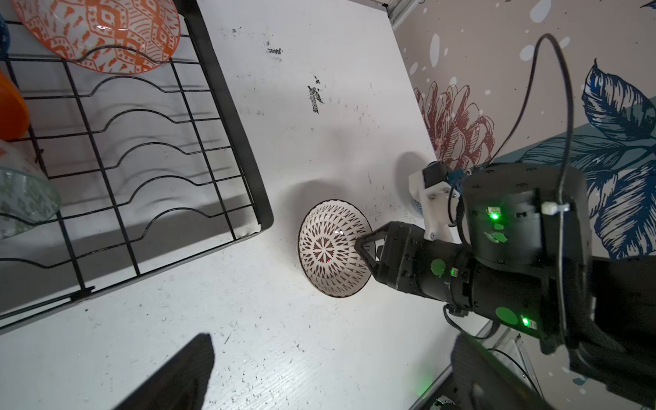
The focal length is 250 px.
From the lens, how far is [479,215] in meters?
0.181

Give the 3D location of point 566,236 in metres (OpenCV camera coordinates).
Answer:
(0.151, 0.019, 0.155)

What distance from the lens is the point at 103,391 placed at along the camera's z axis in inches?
8.74

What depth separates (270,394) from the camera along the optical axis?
288 mm

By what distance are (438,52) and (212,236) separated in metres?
0.619

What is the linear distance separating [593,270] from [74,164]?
1.488 ft

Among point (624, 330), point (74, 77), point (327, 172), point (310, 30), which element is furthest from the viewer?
point (310, 30)

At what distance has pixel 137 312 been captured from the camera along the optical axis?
0.245 m

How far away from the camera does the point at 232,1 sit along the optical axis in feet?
1.249

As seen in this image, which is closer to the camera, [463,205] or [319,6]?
[463,205]

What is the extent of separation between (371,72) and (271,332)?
481mm

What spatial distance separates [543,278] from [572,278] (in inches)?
0.65

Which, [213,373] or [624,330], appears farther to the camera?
[213,373]

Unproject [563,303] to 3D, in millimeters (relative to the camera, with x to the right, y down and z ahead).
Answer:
(153, 60, 160)

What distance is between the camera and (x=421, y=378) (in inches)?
15.77

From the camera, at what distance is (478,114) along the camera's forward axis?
1.772 feet

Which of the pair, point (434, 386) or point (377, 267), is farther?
point (434, 386)

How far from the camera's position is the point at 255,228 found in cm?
32.0

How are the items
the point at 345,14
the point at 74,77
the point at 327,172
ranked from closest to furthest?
the point at 74,77 → the point at 327,172 → the point at 345,14

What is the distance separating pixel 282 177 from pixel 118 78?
20.8 cm

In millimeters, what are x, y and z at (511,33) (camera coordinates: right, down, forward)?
(349, -306, 463)

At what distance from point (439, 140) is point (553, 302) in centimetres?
52.2

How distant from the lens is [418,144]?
0.540 meters
